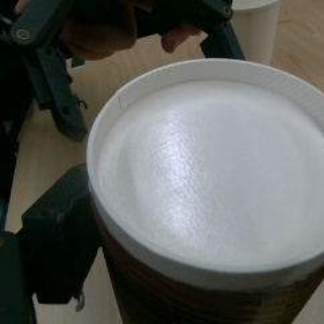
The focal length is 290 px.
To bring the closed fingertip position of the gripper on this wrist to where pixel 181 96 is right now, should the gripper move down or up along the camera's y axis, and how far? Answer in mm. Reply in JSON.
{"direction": "up", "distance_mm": 27}

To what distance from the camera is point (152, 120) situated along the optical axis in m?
0.09

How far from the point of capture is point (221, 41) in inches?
6.80

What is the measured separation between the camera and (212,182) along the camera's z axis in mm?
73

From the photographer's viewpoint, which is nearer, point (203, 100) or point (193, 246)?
point (193, 246)

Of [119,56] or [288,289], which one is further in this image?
[119,56]

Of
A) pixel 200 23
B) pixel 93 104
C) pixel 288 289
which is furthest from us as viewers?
pixel 93 104

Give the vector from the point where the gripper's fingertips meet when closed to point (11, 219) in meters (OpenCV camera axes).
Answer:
(-0.156, 0.046, 0.170)

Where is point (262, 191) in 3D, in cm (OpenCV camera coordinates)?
(2.5, 0.7, 7.1)

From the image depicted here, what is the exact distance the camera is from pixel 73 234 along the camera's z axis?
0.242 ft

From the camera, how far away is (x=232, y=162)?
7.6cm

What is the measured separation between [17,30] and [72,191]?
0.09 meters

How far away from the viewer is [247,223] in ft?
0.22

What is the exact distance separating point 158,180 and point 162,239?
0.052ft

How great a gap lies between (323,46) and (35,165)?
1.229 ft

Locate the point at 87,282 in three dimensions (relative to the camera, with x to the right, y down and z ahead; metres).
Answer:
(-0.055, 0.090, 0.223)

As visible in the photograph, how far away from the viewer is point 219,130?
3.27 inches

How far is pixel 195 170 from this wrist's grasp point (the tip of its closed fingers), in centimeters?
3.7

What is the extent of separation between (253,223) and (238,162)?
0.02 meters

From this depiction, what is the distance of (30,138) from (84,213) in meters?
0.31

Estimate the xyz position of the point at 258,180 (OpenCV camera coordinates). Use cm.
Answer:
(2.5, 0.5, 7.3)

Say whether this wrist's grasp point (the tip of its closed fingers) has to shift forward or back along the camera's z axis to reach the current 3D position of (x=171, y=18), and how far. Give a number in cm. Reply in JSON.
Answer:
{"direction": "forward", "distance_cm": 6.9}

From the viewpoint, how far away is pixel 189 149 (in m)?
0.08

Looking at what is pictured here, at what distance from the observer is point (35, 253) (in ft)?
0.23

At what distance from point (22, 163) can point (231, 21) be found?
0.870ft

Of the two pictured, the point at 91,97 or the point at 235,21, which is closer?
the point at 235,21

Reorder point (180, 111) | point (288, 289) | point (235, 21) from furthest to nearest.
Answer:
point (235, 21), point (180, 111), point (288, 289)
